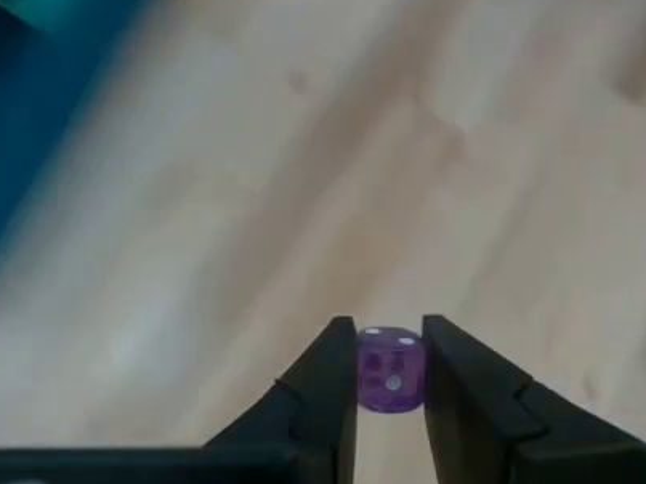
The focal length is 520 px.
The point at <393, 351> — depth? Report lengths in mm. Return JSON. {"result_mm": 100}
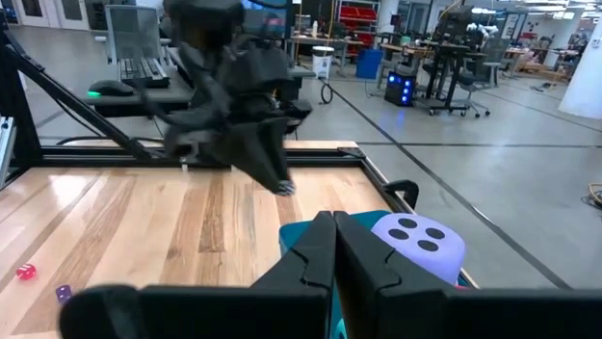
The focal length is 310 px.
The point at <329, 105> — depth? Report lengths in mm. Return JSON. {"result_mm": 4553}
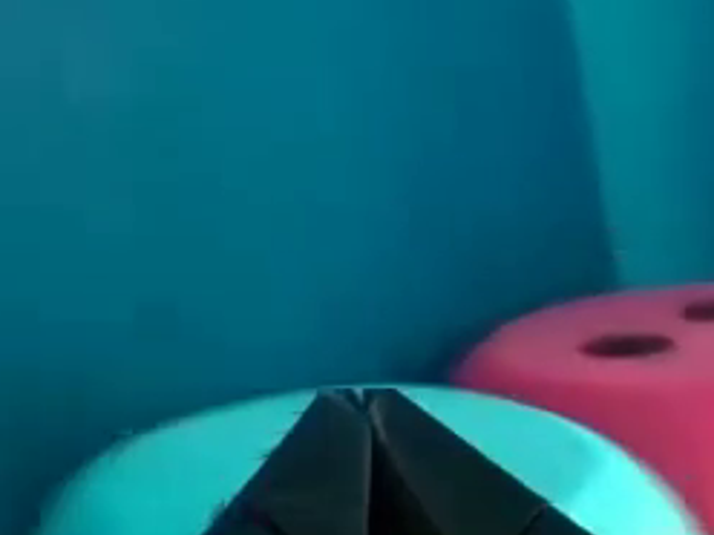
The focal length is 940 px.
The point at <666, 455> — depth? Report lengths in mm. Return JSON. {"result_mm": 150}
